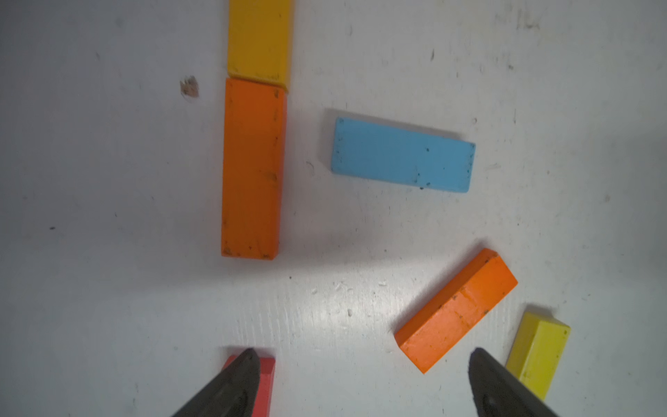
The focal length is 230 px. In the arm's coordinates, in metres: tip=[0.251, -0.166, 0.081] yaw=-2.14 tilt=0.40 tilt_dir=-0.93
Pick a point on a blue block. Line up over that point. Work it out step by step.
Blue block: at (380, 152)
Where the gripper would land: (339, 293)
Error right in the picture: about 0.023 m
Error up in the picture: about 0.085 m
Picture right, in the arm's axes = (cos(yaw), sin(yaw)) = (cos(-2.14), sin(-2.14)) = (-0.539, -0.842)
Picture up, in the arm's axes = (-sin(yaw), cos(yaw)) = (0.842, -0.539)
Move = error right * picture right + error up * picture up = 0.023 * (-0.539, -0.842) + 0.085 * (0.842, -0.539) = (0.059, -0.065) m
New position = tip + move = (0.251, -0.166) + (0.059, -0.065) = (0.310, -0.231) m
Distance to move = sqrt(0.059^2 + (-0.065)^2) = 0.088 m
Already lined up (within 0.02 m)? 0.088 >= 0.02, so no
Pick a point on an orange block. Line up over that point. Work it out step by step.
Orange block: at (485, 281)
Where the gripper would land: (339, 293)
Error right in the picture: about 0.096 m
Error up in the picture: about 0.008 m
Picture right, in the arm's axes = (cos(yaw), sin(yaw)) = (cos(-2.14), sin(-2.14)) = (-0.539, -0.842)
Picture up, in the arm's axes = (-sin(yaw), cos(yaw)) = (0.842, -0.539)
Move = error right * picture right + error up * picture up = 0.096 * (-0.539, -0.842) + 0.008 * (0.842, -0.539) = (-0.045, -0.085) m
New position = tip + move = (0.251, -0.166) + (-0.045, -0.085) = (0.206, -0.251) m
Distance to move = sqrt((-0.045)^2 + (-0.085)^2) = 0.096 m
Already lined up (within 0.02 m)? 0.096 >= 0.02, so no
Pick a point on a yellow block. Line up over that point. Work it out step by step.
Yellow block: at (540, 341)
Where the gripper would land: (339, 293)
Error right in the picture: about 0.143 m
Error up in the picture: about -0.037 m
Picture right, in the arm's axes = (cos(yaw), sin(yaw)) = (cos(-2.14), sin(-2.14)) = (-0.539, -0.842)
Picture up, in the arm's axes = (-sin(yaw), cos(yaw)) = (0.842, -0.539)
Move = error right * picture right + error up * picture up = 0.143 * (-0.539, -0.842) + (-0.037) * (0.842, -0.539) = (-0.108, -0.100) m
New position = tip + move = (0.251, -0.166) + (-0.108, -0.100) = (0.143, -0.266) m
Distance to move = sqrt((-0.108)^2 + (-0.100)^2) = 0.147 m
Already lined up (within 0.02 m)? 0.147 >= 0.02, so no
